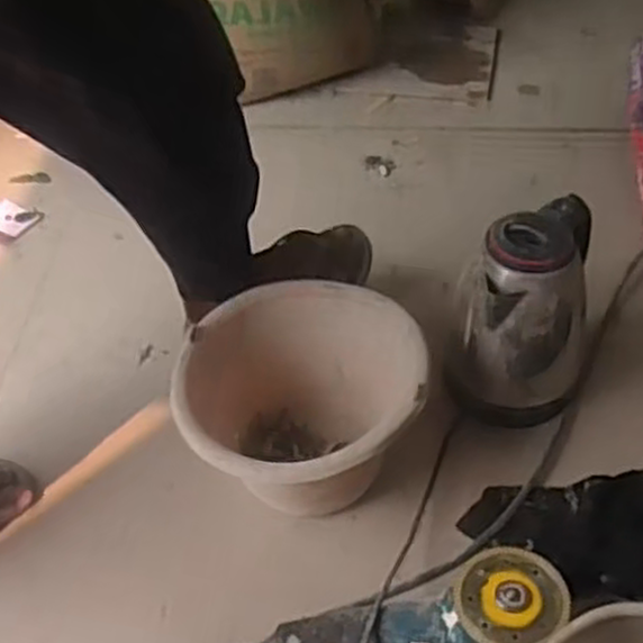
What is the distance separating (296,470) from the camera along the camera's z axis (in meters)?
0.764

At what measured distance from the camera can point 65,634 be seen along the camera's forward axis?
849 mm

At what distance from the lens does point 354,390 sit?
0.964 m

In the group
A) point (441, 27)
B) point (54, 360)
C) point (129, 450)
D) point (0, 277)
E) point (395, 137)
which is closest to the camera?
point (129, 450)

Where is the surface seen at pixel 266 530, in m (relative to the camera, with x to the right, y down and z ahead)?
(-0.057, 0.218, 0.898)

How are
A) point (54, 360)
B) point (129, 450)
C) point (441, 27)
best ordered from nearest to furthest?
point (129, 450) < point (54, 360) < point (441, 27)

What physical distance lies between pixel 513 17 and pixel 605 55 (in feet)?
0.658

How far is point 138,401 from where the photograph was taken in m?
1.044

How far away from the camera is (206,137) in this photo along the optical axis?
74.6 centimetres

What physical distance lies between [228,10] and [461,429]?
0.734 metres

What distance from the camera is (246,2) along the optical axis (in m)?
1.282

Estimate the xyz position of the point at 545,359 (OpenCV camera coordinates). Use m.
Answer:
(0.242, 0.041, 0.921)

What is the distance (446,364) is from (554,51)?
0.726 metres

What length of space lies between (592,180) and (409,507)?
0.619 meters

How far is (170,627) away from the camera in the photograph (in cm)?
85.6

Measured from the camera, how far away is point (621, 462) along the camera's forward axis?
92.8 cm

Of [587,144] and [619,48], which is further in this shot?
[619,48]

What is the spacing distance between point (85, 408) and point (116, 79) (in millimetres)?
503

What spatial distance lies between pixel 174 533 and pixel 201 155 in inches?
15.89

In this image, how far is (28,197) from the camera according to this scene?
1.315m

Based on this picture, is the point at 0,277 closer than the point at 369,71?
Yes

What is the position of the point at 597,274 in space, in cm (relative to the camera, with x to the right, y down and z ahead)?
(36.5, -6.2, 112.6)

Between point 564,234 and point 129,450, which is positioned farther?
point 129,450
